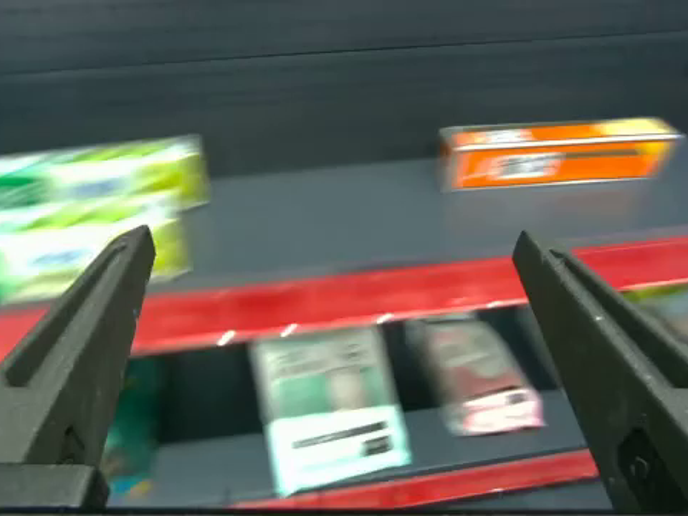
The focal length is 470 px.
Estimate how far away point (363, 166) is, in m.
0.47
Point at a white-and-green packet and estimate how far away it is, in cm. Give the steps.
Location: (324, 402)
Edges: (264, 420), (396, 396)
Apparent size = sqrt((396 - 264)^2 + (420 - 396)^2) = 134 px
Physical size ≈ 18.5 cm
Distance = focal length * physical size / apparent size = 470 * 18.5 / 134 = 64.9 cm
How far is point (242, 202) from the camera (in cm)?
43.1
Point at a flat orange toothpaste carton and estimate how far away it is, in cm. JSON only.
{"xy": [559, 152], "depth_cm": 39.5}
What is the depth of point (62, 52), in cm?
52.5
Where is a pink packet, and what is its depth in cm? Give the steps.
Location: (473, 374)
Edges: (435, 391), (513, 357)
Apparent size = sqrt((513 - 435)^2 + (391 - 357)^2) = 85 px
Physical size ≈ 13.5 cm
Distance = focal length * physical size / apparent size = 470 * 13.5 / 85 = 74.6 cm
